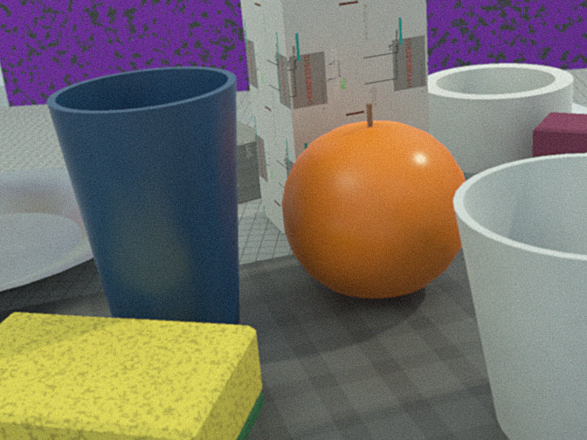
<question>The cup at [157, 189] — depth?</question>
<answer>~29.9 cm</answer>
<question>Guess how far the spot at [269, 208] is from the lens.</question>
<answer>~47.9 cm</answer>
<question>Which is nearer in depth, the spot at [576, 11] or the spot at [370, 218]?</question>
<answer>The spot at [370, 218]</answer>
<question>camera to the spot at [331, 100] distance pls</question>
<answer>~41.0 cm</answer>
<question>what depth is the spot at [410, 3] at</question>
<answer>~40.8 cm</answer>
